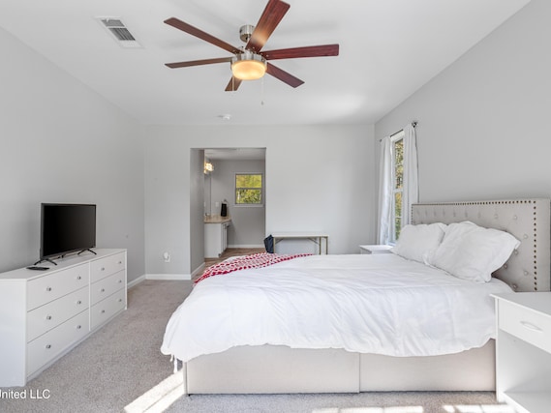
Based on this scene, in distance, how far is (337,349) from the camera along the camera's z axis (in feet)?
6.29

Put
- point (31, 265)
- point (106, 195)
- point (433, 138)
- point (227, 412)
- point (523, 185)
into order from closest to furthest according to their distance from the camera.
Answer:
point (227, 412), point (523, 185), point (31, 265), point (433, 138), point (106, 195)

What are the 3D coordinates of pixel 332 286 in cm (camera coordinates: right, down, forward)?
(39, 54, 198)

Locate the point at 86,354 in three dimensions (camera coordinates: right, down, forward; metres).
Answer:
(-1.63, 1.28, 2.52)

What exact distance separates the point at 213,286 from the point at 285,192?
3291mm

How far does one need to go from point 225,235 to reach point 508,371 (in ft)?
21.7

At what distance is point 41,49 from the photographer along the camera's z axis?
8.80ft

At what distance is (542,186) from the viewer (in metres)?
1.96

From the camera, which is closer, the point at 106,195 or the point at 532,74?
the point at 532,74

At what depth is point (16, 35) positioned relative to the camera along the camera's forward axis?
8.10 ft

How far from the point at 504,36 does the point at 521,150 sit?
92cm

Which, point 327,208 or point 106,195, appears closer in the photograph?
point 106,195

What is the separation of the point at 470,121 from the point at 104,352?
3.85 metres

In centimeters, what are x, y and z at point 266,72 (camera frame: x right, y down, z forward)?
(-7, -110, 239)

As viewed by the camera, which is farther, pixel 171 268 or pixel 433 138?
pixel 171 268

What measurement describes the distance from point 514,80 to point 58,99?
162 inches

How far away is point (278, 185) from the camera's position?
5137 mm

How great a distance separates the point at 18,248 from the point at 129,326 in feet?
4.17

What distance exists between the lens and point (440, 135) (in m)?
3.11

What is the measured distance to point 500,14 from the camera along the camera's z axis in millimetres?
2161

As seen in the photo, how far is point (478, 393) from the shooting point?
1954 millimetres

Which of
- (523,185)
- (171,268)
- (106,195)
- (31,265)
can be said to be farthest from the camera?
(171,268)

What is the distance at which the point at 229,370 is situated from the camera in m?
1.92
